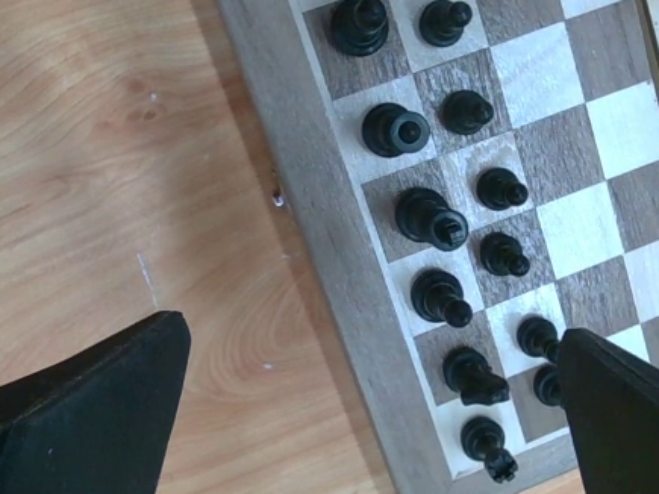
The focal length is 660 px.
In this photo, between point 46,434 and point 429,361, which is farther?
point 429,361

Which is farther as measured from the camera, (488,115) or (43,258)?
(43,258)

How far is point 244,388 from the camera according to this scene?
0.27 meters

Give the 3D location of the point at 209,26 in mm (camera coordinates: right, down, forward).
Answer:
(-44, -81, 244)

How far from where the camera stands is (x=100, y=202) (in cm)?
25.1

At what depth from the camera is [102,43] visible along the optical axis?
241mm

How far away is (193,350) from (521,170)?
14.6 centimetres

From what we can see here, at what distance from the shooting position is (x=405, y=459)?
0.26 meters

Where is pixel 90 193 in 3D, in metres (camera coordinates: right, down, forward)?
(-0.089, -0.020, 0.250)

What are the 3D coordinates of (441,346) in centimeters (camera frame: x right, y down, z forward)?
(4.3, 3.8, 24.8)

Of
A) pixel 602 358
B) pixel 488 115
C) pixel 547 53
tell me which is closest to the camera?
pixel 602 358

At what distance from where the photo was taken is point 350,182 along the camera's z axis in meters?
0.23

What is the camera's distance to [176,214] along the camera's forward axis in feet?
0.83

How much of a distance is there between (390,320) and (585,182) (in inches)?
3.57

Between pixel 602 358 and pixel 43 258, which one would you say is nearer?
pixel 602 358

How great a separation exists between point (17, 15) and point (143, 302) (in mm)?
111

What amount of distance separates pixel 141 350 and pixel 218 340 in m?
0.14

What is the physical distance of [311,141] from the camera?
22.9 cm

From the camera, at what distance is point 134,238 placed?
0.25 metres

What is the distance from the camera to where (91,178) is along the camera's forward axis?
24.9 centimetres

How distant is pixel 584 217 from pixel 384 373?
9.7 cm

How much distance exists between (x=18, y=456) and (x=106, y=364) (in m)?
0.03

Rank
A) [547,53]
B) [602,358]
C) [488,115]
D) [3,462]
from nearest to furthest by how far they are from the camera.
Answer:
[3,462], [602,358], [488,115], [547,53]
